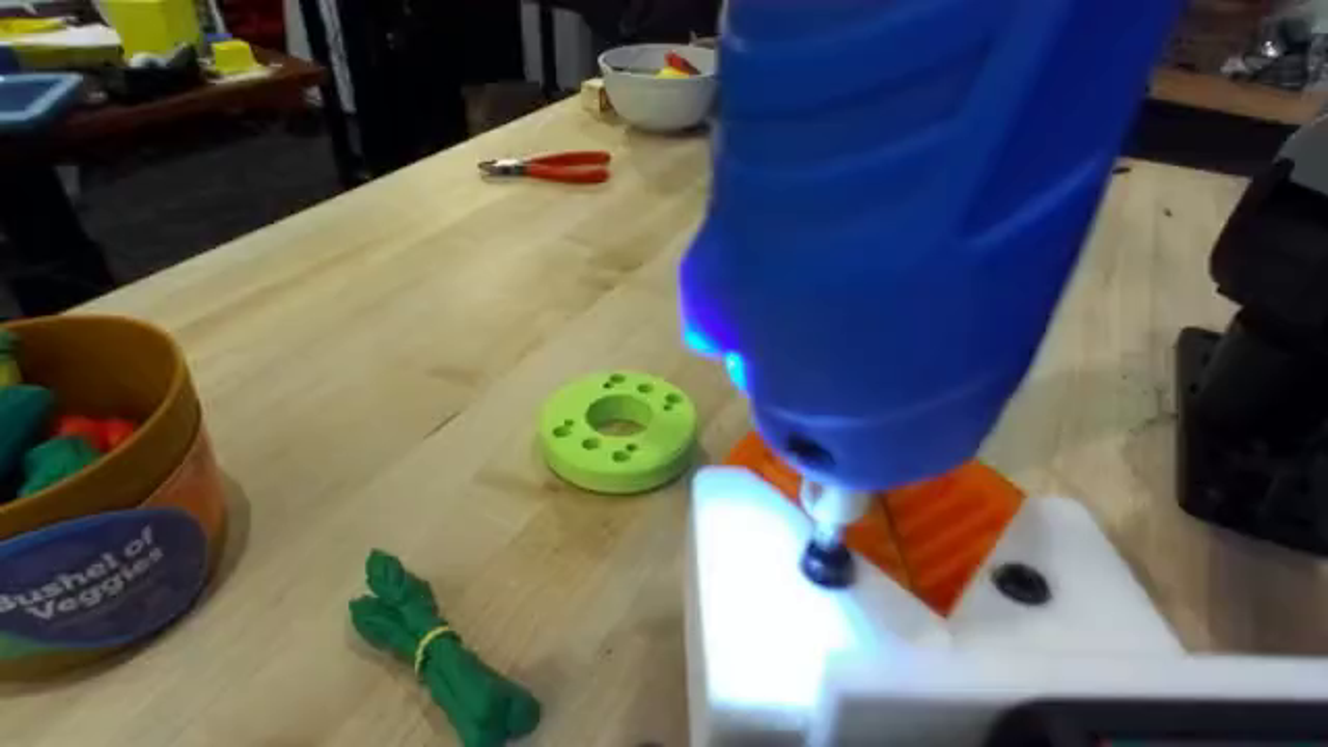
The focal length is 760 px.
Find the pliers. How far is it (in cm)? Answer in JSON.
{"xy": [544, 169], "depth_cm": 75.6}
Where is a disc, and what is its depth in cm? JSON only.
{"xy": [619, 432], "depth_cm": 43.8}
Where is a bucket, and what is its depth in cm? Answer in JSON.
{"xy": [94, 509], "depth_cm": 27.5}
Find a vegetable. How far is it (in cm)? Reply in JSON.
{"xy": [443, 648], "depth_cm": 29.7}
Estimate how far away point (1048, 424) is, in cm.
45.9
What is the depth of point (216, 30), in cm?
151.9
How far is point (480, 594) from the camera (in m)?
0.348
